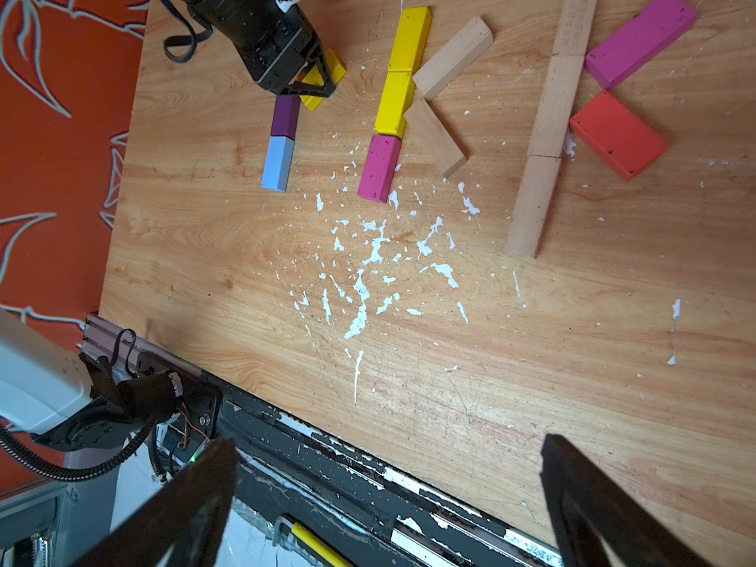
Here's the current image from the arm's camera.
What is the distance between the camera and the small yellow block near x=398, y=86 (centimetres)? Approximately 32.9 centimetres.
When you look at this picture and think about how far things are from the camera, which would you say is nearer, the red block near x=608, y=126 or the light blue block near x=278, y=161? The red block.
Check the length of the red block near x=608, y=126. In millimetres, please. Approximately 60 millimetres.
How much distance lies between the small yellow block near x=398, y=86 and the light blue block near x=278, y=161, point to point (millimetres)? Approximately 168 millimetres.
